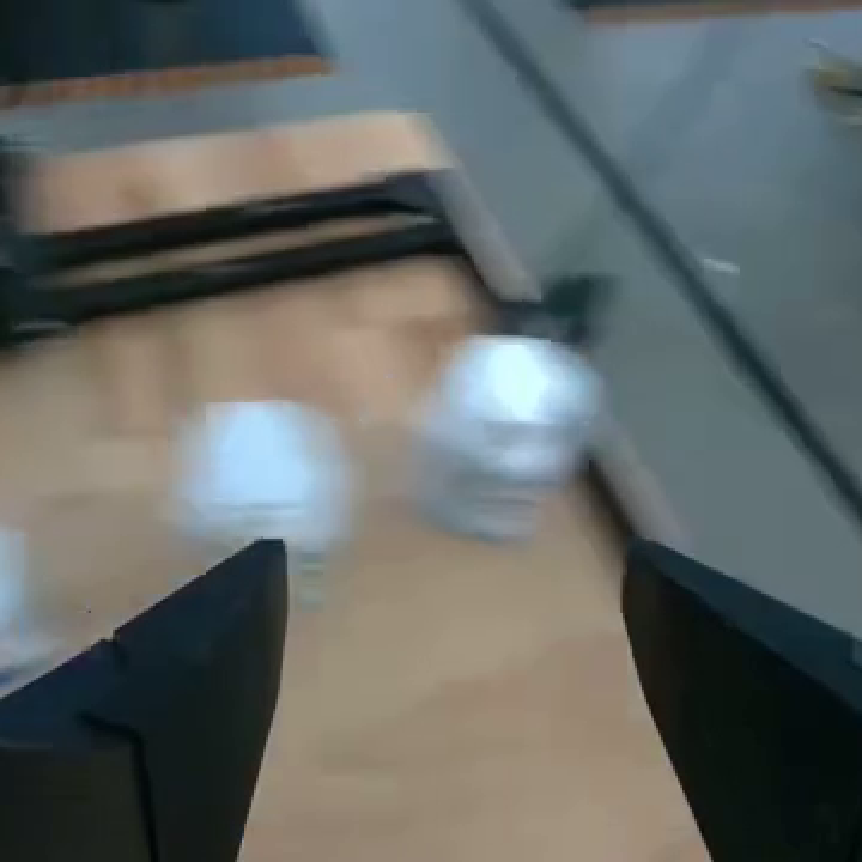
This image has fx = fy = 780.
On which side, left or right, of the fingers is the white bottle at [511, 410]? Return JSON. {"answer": "right"}
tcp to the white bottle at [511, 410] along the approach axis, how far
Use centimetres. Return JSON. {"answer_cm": 16.3}
